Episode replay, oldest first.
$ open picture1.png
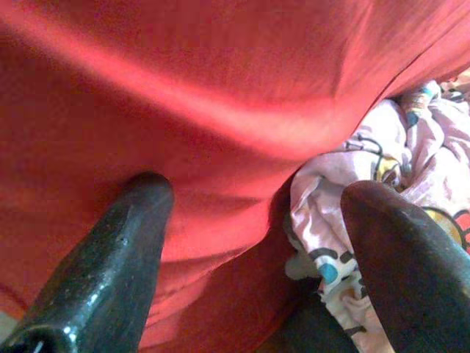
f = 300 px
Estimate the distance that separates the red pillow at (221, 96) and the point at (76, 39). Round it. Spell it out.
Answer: Four centimetres
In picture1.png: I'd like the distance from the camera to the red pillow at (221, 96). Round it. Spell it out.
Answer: Nine centimetres
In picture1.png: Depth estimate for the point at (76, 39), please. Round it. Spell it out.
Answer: Six centimetres
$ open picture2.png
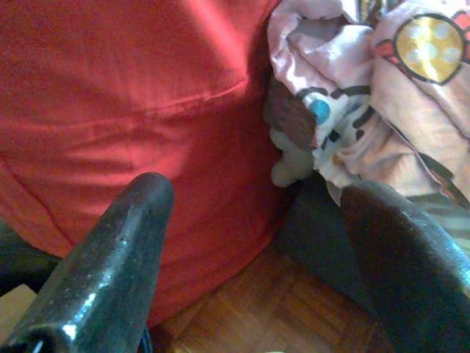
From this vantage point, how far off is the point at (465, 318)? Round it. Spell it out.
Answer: Five centimetres
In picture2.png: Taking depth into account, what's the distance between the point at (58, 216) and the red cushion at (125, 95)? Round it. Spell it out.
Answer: Fifteen centimetres
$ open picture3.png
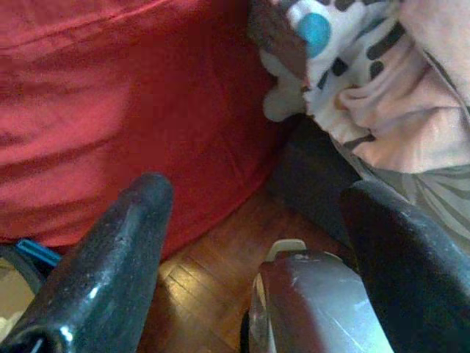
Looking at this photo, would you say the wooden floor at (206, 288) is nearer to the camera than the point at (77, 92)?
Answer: No
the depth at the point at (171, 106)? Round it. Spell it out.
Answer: Thirty-two centimetres
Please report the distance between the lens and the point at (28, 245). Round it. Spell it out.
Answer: Twenty-seven centimetres
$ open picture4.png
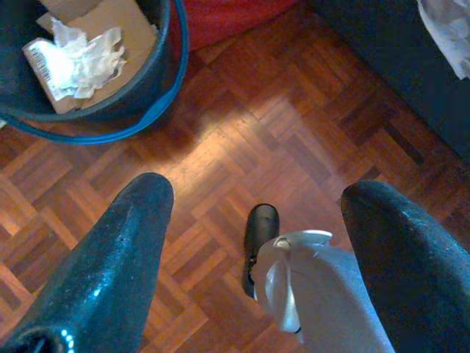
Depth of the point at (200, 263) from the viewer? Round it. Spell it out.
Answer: Sixty-three centimetres
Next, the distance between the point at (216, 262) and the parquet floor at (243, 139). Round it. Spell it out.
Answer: Twenty-seven centimetres
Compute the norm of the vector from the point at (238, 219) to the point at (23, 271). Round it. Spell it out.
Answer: Forty-seven centimetres
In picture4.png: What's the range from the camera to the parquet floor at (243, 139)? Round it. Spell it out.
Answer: Sixty-five centimetres
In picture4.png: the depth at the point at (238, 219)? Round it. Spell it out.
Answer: Sixty-four centimetres
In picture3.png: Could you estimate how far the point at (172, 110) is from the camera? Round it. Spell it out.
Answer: Thirty-three centimetres
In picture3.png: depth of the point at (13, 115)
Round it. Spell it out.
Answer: Eighteen centimetres
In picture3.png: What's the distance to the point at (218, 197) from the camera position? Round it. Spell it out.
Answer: Fifty-one centimetres
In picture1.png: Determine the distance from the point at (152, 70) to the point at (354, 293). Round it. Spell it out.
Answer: Forty centimetres
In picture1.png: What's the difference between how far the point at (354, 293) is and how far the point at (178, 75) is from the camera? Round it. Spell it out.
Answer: Thirty centimetres
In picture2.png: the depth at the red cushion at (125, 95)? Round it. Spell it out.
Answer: Twenty-one centimetres
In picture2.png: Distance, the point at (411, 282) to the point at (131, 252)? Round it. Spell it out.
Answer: Six centimetres
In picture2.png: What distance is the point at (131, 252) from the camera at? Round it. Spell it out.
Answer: Six centimetres
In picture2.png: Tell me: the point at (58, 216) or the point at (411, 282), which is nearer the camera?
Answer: The point at (411, 282)
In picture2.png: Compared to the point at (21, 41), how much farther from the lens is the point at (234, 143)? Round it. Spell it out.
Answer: Thirty-two centimetres
